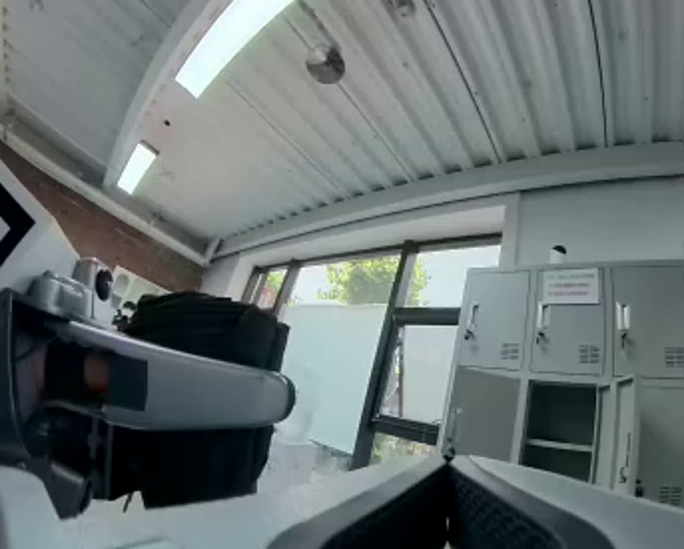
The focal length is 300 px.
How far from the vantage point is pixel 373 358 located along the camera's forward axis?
2.313 m

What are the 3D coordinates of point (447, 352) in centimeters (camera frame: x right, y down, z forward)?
(70.1, 53.5, 192.7)

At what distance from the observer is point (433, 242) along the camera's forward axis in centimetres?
244.0

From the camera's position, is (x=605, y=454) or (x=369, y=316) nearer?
(x=605, y=454)

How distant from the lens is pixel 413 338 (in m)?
2.174

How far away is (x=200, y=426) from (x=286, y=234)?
3.474m

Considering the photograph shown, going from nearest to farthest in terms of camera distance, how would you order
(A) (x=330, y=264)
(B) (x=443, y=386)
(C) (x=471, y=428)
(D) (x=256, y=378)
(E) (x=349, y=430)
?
(D) (x=256, y=378) → (C) (x=471, y=428) → (B) (x=443, y=386) → (E) (x=349, y=430) → (A) (x=330, y=264)

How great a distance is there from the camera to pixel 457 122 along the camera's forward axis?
1.734 metres

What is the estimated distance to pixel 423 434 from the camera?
1.721 meters

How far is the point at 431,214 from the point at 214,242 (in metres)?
3.738

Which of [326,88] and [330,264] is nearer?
[326,88]

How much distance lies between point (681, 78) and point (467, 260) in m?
1.813

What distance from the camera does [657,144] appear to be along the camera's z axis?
1.069m

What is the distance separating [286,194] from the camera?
3.153m

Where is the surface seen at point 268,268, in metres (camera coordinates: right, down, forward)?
(-0.991, -0.085, 4.269)

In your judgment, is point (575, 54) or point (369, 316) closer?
point (575, 54)

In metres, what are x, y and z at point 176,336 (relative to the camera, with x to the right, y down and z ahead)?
(-0.080, 0.027, 0.145)

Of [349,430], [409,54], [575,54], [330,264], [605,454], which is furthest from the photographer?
[330,264]

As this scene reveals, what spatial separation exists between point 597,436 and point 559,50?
173.8 cm

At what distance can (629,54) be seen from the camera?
0.855 m

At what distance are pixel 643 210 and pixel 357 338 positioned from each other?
2270 millimetres

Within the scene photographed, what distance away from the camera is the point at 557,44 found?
1.044 metres

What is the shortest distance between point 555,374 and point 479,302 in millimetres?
433
